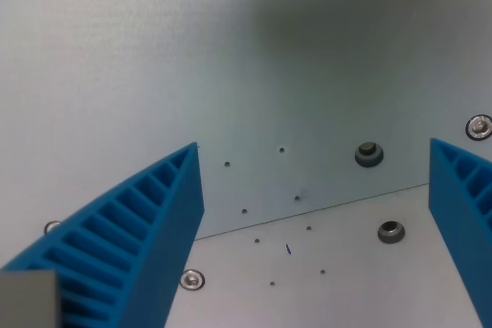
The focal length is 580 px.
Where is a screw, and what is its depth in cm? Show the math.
Location: (480, 128)
Edges: (480, 114), (480, 140)
Apparent size = 140 - 114 = 26 px
True size ~ 1.7 cm
Distance from the camera = focal length * true size / apparent size = 580 * 1.7 / 26 = 37.9 cm
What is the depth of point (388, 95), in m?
0.35
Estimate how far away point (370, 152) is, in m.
0.37
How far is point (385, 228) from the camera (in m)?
0.40
